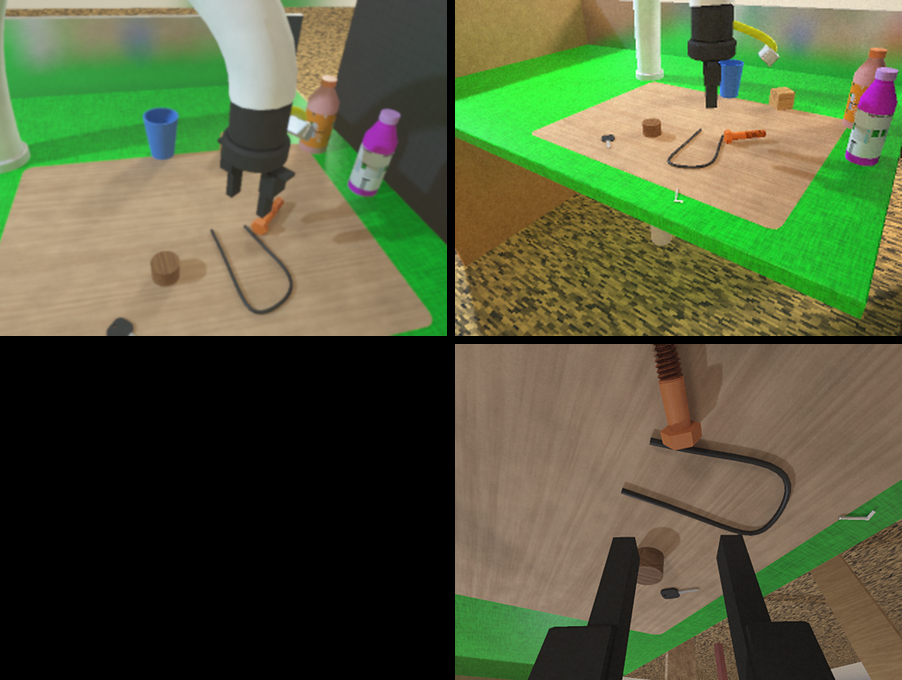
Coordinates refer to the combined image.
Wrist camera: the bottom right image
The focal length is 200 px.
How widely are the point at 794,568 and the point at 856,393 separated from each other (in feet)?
0.702

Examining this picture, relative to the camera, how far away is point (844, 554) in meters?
1.426

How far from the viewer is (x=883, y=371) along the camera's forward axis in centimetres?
13.3

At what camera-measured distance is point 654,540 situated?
0.782 feet

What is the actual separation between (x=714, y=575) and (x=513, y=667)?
71.1cm

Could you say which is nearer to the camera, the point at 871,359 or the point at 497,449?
the point at 871,359

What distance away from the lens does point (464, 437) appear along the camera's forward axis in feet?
0.517

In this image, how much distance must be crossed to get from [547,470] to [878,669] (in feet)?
4.675

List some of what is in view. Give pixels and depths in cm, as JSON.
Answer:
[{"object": "cylinder", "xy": [649, 566], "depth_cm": 22.7}, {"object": "bolt", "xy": [674, 400], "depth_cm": 12.4}, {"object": "hex key", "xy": [858, 517], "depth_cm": 21.6}]

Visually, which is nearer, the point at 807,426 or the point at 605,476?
the point at 807,426

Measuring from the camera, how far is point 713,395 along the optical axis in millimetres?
141

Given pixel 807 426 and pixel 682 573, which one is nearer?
pixel 807 426

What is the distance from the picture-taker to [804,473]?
183 mm

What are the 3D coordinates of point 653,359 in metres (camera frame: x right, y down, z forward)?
(-0.016, -0.095, 0.127)

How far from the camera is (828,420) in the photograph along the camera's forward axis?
0.502 ft

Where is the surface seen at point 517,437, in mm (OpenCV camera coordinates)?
(-124, -58, 158)

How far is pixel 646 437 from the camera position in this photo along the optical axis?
0.524 feet

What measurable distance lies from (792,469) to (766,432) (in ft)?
0.147
